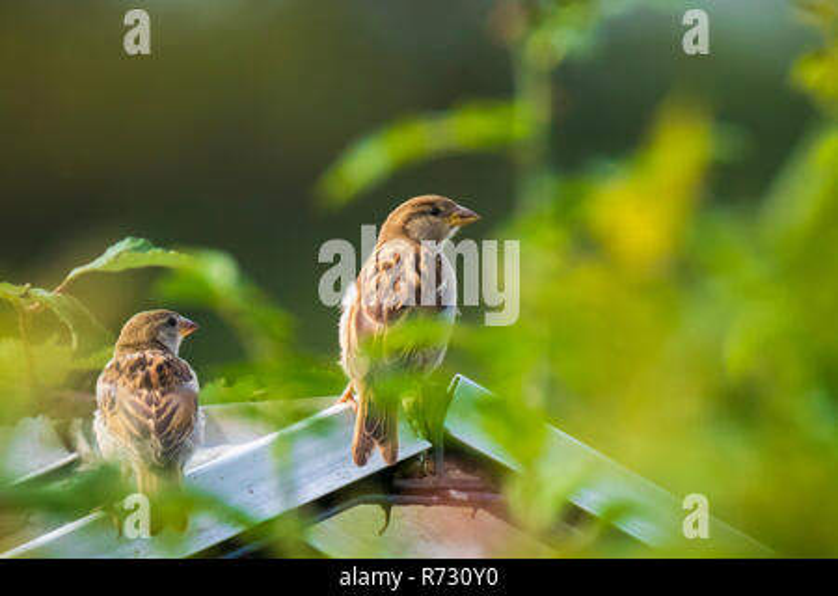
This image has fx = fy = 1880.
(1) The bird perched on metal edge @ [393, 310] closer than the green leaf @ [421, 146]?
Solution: No
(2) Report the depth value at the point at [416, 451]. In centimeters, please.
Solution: The point at [416, 451] sits 96 cm from the camera.
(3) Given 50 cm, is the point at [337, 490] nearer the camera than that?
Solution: No
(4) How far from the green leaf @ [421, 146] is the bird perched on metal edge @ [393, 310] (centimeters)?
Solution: Between the bird perched on metal edge @ [393, 310] and the green leaf @ [421, 146], the distance is 29 cm.
